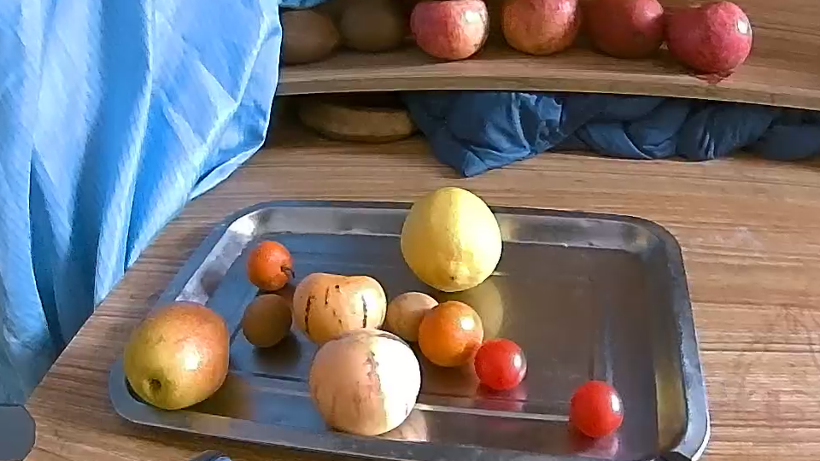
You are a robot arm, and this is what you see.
Tell me the width of the cherry tomato at pixel (598, 411) in the real world. No need to be exact. -> approximately 1 in
How wide is the lemon, for grasping purposes? No need to be exact. -> approximately 2 in
Compare the depth of the cherry tomato at pixel (598, 411) and the dark blue cloth at pixel (484, 130); which is closer to the camera? -> the cherry tomato
Work out how far the metal tray is from the camera's viewpoint. No need to be exact. -> approximately 14 in
Let me check the distance from the lemon at pixel (451, 234) to the metal tray at pixel (588, 291). No need to be exact. -> approximately 3 in
Along the viewing direction, how far away is the lemon? No need to be exact. -> approximately 14 in
